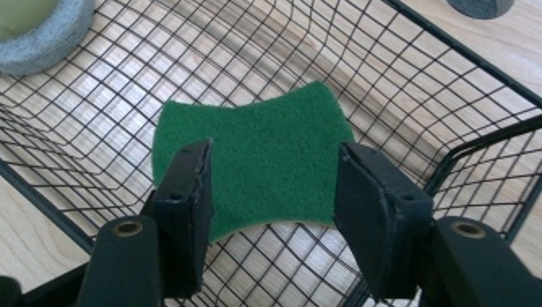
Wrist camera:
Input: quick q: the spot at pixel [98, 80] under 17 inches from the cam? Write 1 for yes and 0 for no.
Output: 1
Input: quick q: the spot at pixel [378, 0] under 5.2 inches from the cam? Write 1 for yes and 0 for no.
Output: 0
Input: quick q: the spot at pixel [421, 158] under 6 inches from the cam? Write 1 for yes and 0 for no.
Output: 0
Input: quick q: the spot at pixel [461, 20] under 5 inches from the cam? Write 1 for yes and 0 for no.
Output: 0
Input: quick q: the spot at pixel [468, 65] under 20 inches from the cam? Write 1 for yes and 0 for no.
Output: 1
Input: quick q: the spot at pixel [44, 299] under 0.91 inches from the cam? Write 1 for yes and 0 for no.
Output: 0
